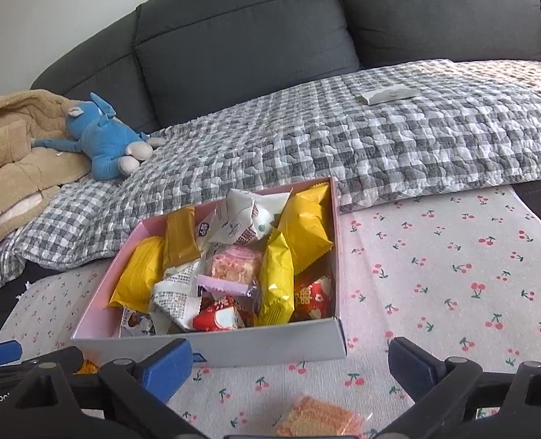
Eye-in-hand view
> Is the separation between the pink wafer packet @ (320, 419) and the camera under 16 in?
Yes
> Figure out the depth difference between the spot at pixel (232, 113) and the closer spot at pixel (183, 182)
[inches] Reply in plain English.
From the camera, the spot at pixel (232, 113) is more distant than the spot at pixel (183, 182) by 12.0 in.
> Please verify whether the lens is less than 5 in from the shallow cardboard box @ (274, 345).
No
